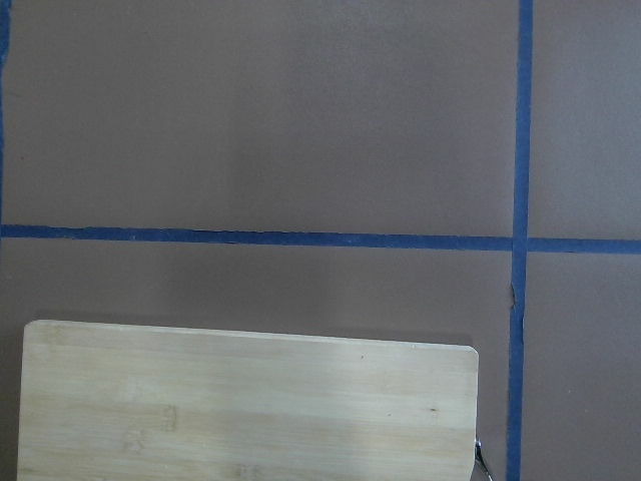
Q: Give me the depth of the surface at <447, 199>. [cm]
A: 34.5 centimetres or so.
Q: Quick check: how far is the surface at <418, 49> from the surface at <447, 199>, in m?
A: Estimated: 0.115 metres.
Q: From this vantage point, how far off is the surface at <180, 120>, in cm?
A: Close to 35.9 centimetres.
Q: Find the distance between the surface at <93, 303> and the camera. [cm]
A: I'd estimate 36.0 centimetres.
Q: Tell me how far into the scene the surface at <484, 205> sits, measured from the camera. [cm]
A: Close to 34.3 centimetres.
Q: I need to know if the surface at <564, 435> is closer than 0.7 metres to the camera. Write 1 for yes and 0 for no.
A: 1
